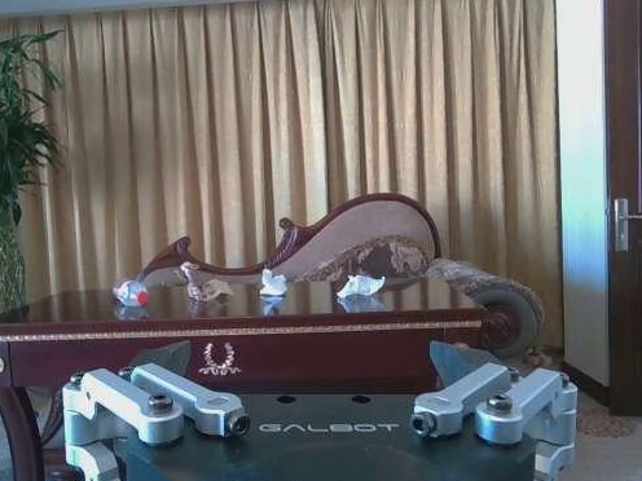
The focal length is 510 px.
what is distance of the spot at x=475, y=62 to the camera 3.3 m
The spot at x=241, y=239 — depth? 3.3 m
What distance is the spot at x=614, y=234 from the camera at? 2.4 m
